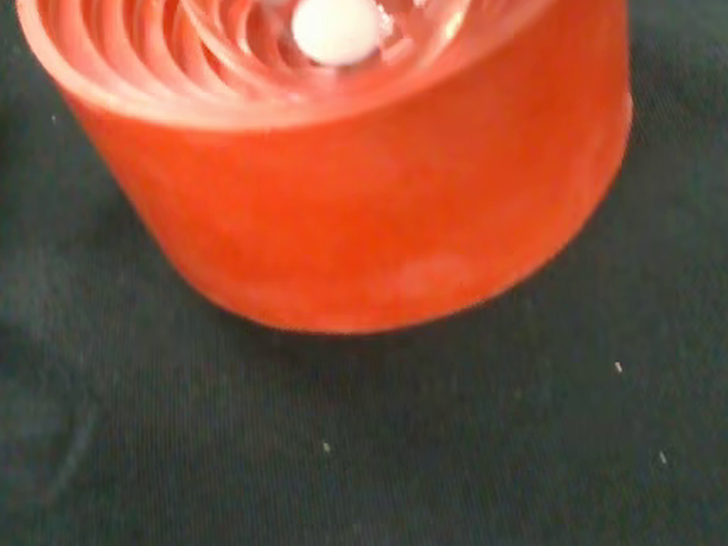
1. Find the distance between the stand at pixel 368,187 and the small white pellet at pixel 339,26.
about 1.0 in
2. How much distance separates the camera from the spot at 465,472?
about 5.9 in
3. In three-dimensional space, how far apart are the spot at 42,113 and the spot at 16,145?
about 0.4 in
4. Could you estimate how far the spot at 7,76 is from the camera?
about 9.0 in
5. Depth-wise, which is further back, the spot at 639,433 or the spot at 44,177?
the spot at 44,177
